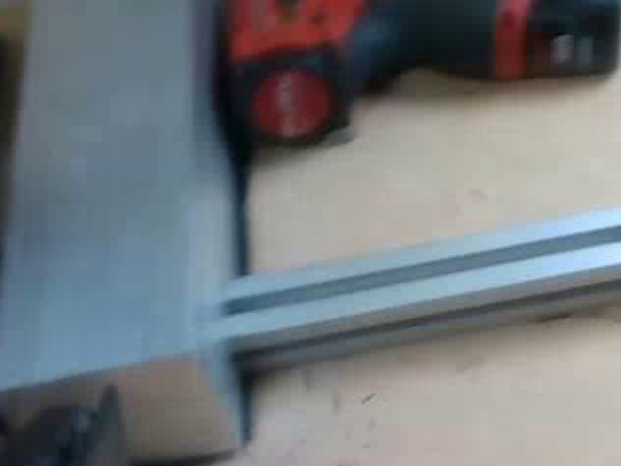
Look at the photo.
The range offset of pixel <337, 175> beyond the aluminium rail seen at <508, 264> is 8.5 cm.
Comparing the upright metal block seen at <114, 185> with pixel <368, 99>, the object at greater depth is pixel <368, 99>.
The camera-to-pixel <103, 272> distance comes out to 47.7 cm.
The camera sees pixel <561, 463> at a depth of 47.0 cm.
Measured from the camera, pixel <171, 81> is 53.9 cm away.
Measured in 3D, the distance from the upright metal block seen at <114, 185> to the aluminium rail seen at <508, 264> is 16.7 cm.
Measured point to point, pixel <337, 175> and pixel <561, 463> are 18.6 cm apart.
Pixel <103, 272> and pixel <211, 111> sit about 11.7 cm from each other.
